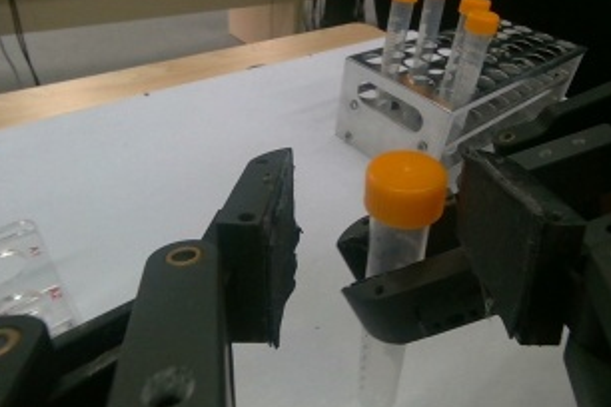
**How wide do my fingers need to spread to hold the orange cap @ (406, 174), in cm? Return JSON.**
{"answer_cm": 1.6}

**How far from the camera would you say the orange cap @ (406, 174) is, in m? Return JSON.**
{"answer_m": 0.093}

